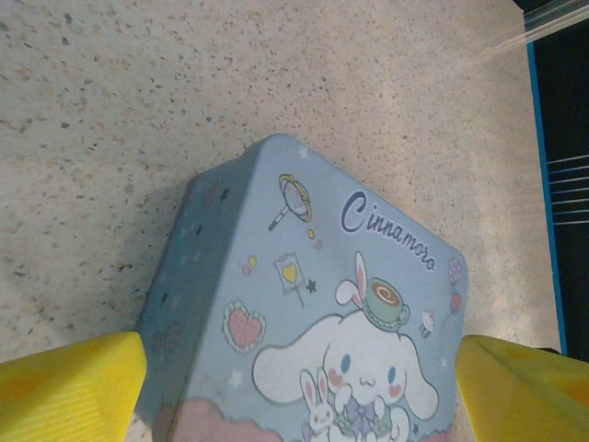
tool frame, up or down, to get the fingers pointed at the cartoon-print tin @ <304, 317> Down.
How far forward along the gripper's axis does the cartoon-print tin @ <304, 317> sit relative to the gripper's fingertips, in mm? 45 millimetres forward.
